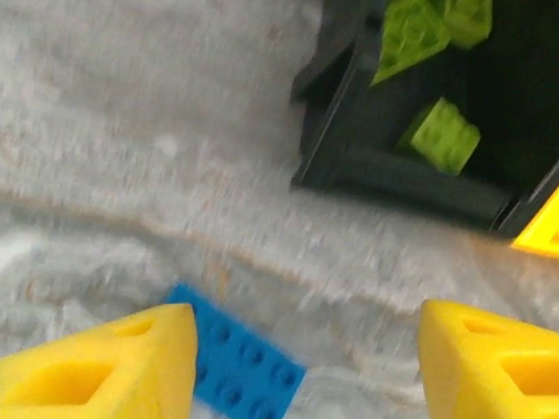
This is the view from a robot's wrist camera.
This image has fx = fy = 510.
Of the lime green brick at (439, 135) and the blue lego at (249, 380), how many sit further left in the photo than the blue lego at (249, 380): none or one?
none

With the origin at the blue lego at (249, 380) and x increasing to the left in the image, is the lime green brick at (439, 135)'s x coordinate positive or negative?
negative

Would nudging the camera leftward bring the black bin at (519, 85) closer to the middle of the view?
no

